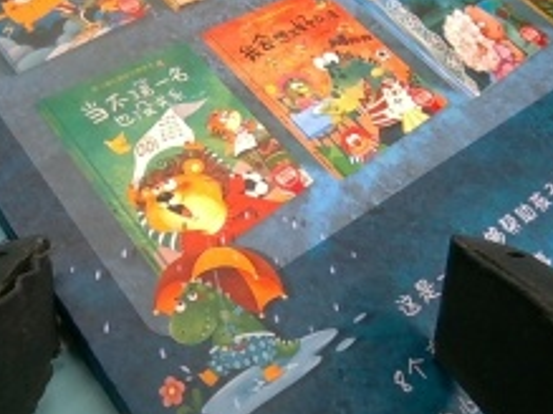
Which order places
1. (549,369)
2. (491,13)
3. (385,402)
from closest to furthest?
(549,369) → (385,402) → (491,13)

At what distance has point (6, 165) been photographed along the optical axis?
99mm

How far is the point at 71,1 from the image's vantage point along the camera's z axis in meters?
0.126

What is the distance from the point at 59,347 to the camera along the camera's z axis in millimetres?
85

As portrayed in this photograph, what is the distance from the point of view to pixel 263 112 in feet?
0.391

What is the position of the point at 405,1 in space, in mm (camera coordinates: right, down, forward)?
(33, -54, 153)

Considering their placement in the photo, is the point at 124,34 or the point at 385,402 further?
the point at 124,34

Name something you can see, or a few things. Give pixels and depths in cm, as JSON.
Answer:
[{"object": "blue cover", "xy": [417, 165], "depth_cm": 12.0}]

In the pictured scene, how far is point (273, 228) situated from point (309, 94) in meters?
0.037

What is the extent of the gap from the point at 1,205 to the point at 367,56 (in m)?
0.091

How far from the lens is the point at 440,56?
14.3 centimetres

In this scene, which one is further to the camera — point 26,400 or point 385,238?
point 385,238

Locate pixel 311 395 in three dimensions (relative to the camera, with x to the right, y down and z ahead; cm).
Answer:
(0.6, 3.1, 8.9)

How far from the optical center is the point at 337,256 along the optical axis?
0.339ft

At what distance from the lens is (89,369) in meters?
0.089

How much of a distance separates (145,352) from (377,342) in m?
0.040

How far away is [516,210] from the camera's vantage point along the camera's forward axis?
119mm
